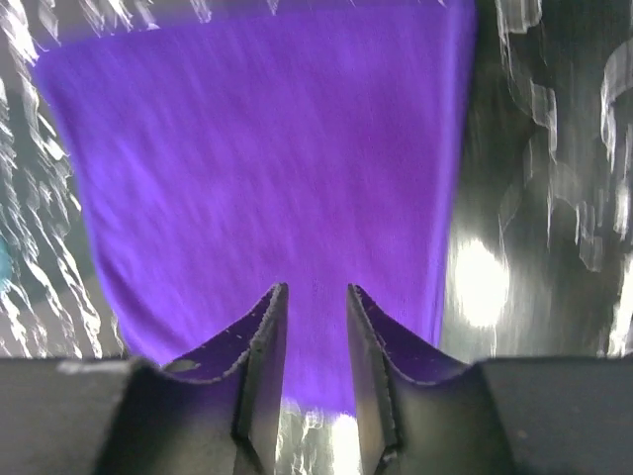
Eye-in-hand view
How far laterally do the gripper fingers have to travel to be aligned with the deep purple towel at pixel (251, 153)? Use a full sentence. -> The left/right gap between the gripper fingers and the deep purple towel at pixel (251, 153) measures 1.7 in left.
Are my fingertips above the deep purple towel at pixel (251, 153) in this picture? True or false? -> False.
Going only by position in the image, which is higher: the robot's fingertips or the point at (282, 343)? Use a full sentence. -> In the image, the robot's fingertips appear higher than the point at (282, 343).
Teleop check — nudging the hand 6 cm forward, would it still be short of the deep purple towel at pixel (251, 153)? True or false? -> True.
